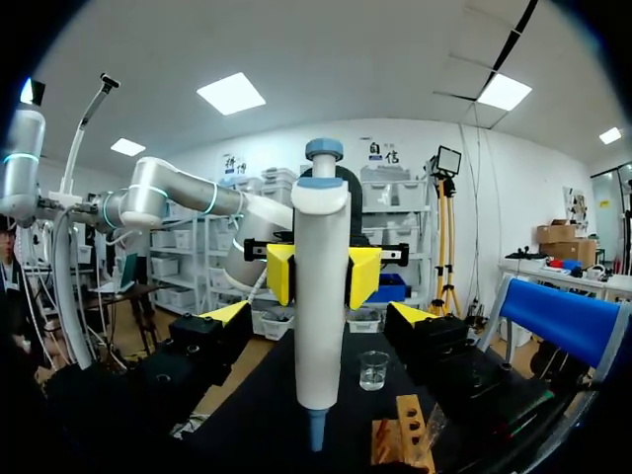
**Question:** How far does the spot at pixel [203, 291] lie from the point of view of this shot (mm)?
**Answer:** 2350

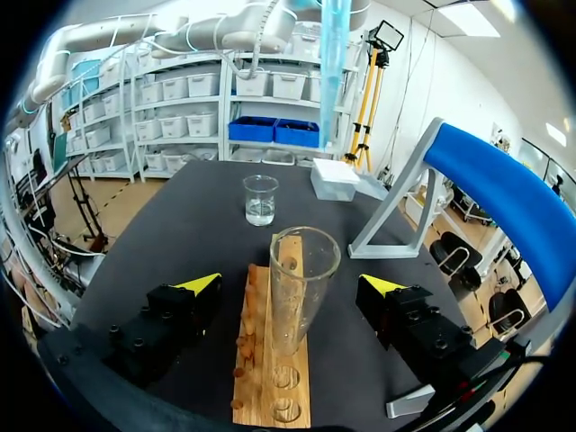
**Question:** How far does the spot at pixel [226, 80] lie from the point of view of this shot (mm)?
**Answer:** 1326

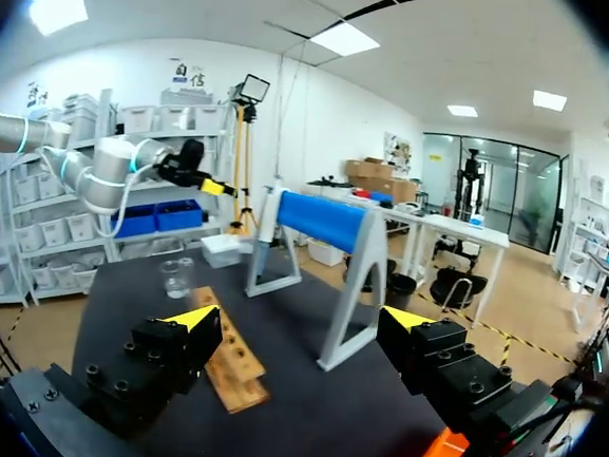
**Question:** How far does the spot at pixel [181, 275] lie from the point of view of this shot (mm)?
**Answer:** 486

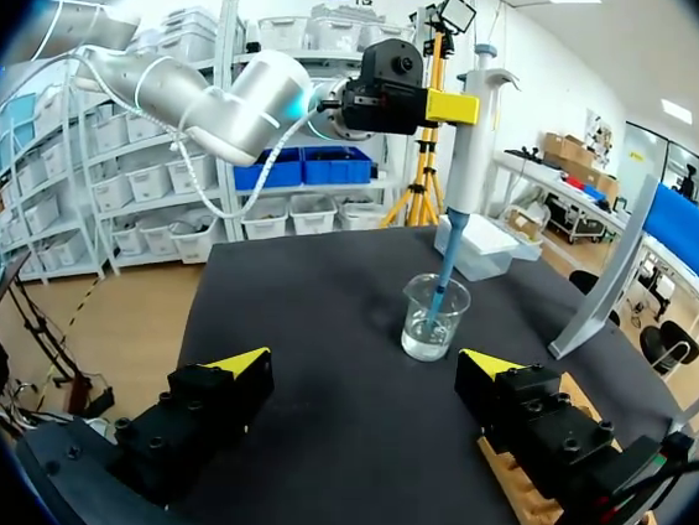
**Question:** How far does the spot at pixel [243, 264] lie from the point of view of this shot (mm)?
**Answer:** 427

